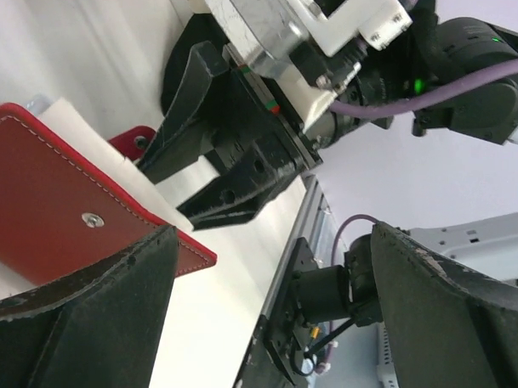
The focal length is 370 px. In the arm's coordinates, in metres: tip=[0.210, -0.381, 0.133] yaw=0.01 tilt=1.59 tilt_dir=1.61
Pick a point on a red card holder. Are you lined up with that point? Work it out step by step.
Red card holder: pixel (8, 186)
Going straight down, the gripper lands at: (64, 297)
Offset right in the image ≈ -0.066 m
Offset up in the image ≈ 0.009 m
Image right, in the arm's axes = (cos(yaw), sin(yaw)) = (cos(0.01), sin(0.01)) = (1.000, 0.010)
Image up, in the arm's axes = (-sin(yaw), cos(yaw)) = (-0.010, 1.000)
Move = offset right * image right + offset up * image up = -0.066 * (1.000, 0.010) + 0.009 * (-0.010, 1.000) = (-0.066, 0.008) m
Goal = tip + move = (0.210, -0.381) + (-0.066, 0.008) = (0.144, -0.373) m
Distance to move = sqrt((-0.066)^2 + 0.008^2) = 0.066 m
Lined up (within 0.02 m)? 0.066 >= 0.02, so no
